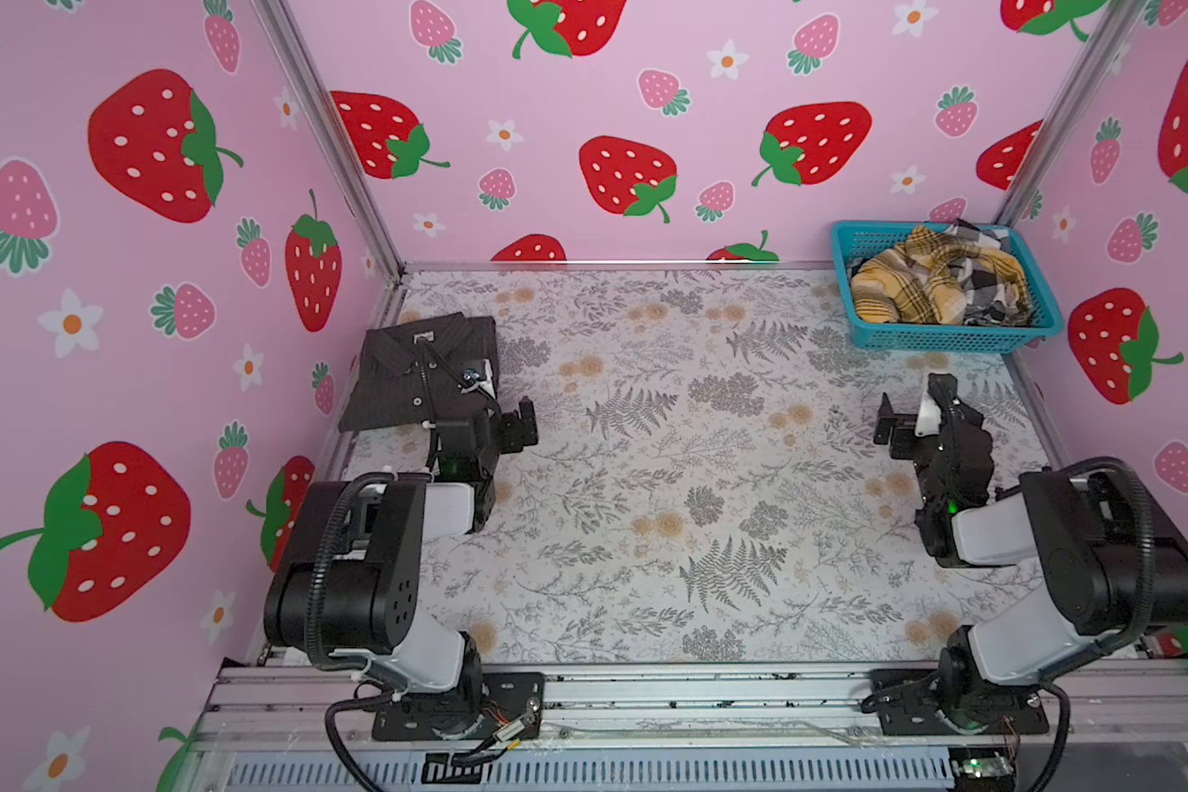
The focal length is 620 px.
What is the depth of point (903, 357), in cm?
109.7
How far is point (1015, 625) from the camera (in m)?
0.591
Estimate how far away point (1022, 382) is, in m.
1.120
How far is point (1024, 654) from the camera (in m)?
0.582
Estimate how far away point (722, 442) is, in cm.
98.7
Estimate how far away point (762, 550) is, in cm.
87.8
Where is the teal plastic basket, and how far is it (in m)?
(874, 336), 1.055 m
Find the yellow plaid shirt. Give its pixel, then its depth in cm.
(911, 282), 105.6 cm
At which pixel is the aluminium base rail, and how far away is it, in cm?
(1131, 725), 74.4 cm
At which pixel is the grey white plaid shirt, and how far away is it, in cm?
(989, 299), 101.5 cm
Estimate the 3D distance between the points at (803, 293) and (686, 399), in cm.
34.1
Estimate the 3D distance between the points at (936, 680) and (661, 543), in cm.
38.2
